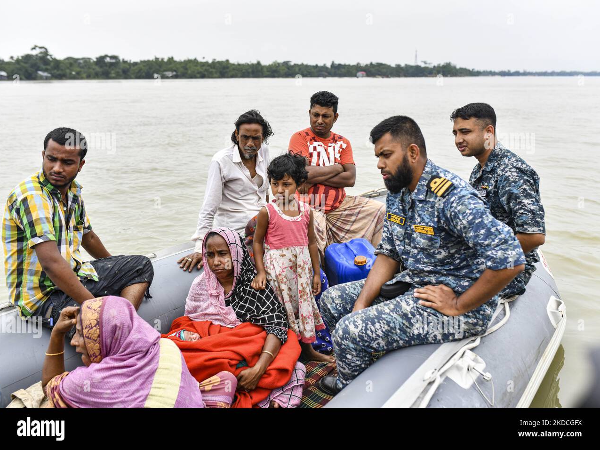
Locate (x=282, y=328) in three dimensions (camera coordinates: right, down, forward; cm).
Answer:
(-10, 55, 244)

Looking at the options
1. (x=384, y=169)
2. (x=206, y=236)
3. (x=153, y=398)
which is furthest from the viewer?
(x=206, y=236)

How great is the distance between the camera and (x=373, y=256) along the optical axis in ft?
9.90

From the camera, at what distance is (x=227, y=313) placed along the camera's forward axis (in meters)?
2.48

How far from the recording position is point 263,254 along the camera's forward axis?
2.78 metres

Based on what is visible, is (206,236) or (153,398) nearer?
(153,398)

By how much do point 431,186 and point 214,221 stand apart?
1.80 metres

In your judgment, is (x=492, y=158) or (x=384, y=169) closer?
(x=384, y=169)

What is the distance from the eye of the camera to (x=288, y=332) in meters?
2.49

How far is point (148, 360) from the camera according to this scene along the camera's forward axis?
1.74 m

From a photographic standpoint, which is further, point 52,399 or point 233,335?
point 233,335

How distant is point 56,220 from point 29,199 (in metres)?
0.17

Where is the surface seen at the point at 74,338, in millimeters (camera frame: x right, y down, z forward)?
(-873, 437, 1758)

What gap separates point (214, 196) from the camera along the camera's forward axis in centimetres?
309

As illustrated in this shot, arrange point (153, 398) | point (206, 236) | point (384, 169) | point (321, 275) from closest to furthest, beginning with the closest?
point (153, 398)
point (384, 169)
point (206, 236)
point (321, 275)

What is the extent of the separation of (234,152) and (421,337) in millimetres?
1778

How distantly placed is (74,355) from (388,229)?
1.68 metres

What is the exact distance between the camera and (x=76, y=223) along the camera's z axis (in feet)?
8.28

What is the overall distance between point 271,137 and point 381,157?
1144 cm

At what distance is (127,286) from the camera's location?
258 centimetres

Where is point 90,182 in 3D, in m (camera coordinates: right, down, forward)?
(-4.41, -0.89, 9.56)
